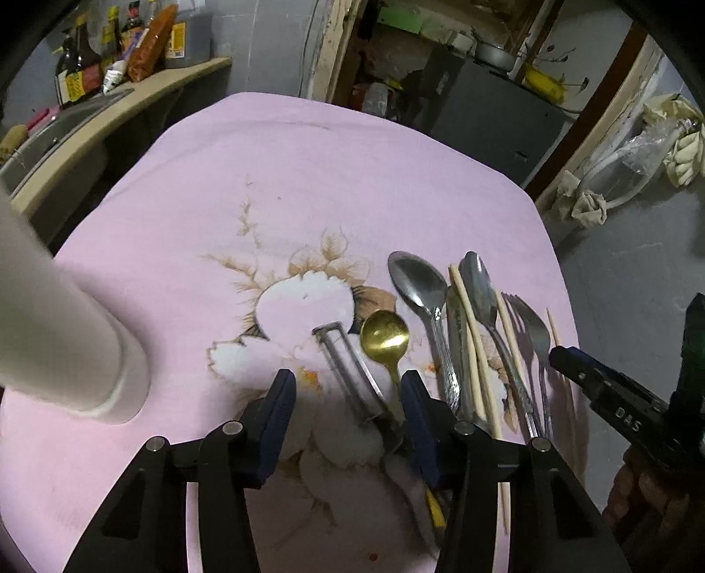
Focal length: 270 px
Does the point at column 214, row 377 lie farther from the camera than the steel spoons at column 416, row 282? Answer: Nope
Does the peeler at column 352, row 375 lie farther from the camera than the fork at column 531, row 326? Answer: Nope
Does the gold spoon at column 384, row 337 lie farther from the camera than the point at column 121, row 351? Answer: Yep
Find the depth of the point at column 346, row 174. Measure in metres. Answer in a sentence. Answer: From the viewpoint of this photo, the point at column 346, row 174 is 0.208 metres away.
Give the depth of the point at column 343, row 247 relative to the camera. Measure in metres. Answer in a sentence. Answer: From where the picture was taken, the point at column 343, row 247 is about 0.173 metres away.
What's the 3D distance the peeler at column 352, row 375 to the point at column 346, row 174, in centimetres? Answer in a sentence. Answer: The real-world distance between the peeler at column 352, row 375 and the point at column 346, row 174 is approximately 16.3 centimetres.
